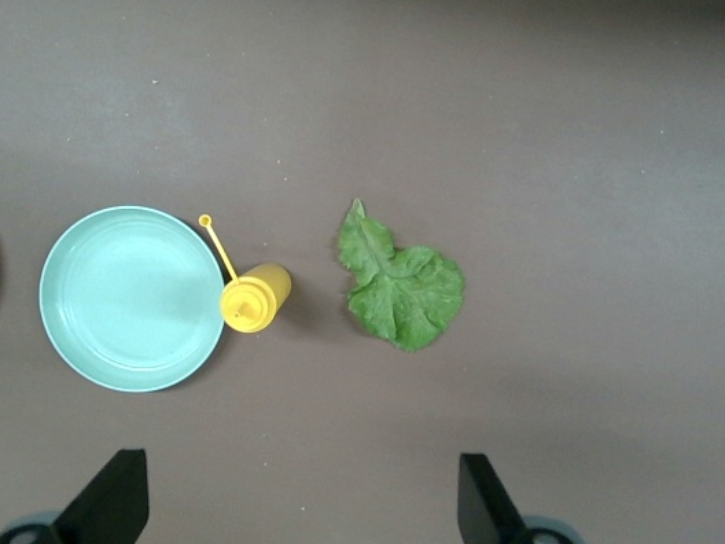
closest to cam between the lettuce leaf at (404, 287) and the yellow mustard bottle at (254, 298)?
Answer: Closer: the yellow mustard bottle
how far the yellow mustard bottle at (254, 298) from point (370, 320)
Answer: I'd say 0.169 m.
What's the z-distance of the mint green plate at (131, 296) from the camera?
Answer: Close to 0.566 m.
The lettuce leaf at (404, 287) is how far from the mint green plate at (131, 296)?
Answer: Somewhere around 0.296 m.
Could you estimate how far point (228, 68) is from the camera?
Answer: 0.558 m, roughly.
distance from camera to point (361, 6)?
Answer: About 0.558 m.
